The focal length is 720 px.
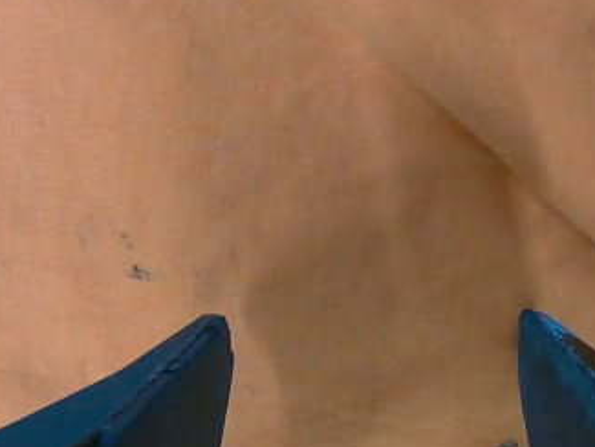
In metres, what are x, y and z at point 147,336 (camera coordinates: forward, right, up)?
(0.166, -0.034, -0.026)

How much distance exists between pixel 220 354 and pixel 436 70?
7.1 centimetres

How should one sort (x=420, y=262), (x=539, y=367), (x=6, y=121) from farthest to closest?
1. (x=6, y=121)
2. (x=420, y=262)
3. (x=539, y=367)

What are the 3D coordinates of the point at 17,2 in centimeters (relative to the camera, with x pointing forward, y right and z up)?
(16.3, -6.1, 4.8)

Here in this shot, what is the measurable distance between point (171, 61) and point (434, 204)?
0.208 feet

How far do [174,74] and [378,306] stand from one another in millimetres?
66

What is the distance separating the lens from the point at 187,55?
154 millimetres

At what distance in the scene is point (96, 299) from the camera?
16.8 centimetres

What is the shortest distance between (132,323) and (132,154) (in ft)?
0.125

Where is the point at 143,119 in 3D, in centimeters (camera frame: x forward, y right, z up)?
(15.9, -3.3, 2.2)

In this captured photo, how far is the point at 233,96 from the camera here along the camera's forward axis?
0.502 ft

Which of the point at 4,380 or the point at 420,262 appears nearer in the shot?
the point at 420,262

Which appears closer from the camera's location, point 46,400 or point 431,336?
point 431,336

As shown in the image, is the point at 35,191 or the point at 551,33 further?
the point at 35,191

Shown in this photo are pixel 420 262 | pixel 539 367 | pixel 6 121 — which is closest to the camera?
pixel 539 367

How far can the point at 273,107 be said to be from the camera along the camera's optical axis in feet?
0.495

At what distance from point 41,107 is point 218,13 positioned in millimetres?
46

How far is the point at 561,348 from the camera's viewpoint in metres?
0.116

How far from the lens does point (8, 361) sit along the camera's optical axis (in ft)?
0.580

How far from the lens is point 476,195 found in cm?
14.2

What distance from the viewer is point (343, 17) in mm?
145

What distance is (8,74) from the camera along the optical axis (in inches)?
6.53

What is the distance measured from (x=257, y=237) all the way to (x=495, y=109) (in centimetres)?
5.7
